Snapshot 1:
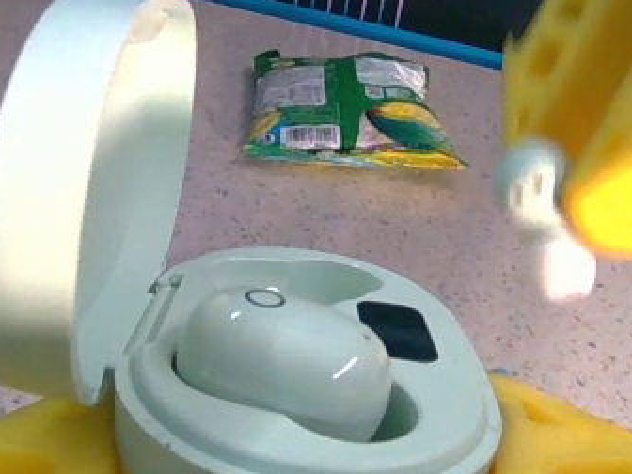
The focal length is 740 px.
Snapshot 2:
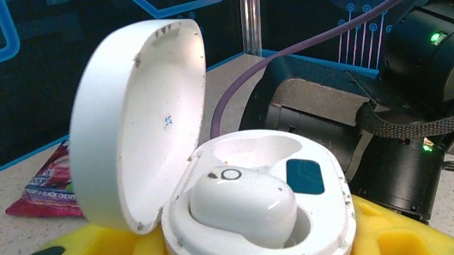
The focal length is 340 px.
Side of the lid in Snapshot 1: left.
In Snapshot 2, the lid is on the left.
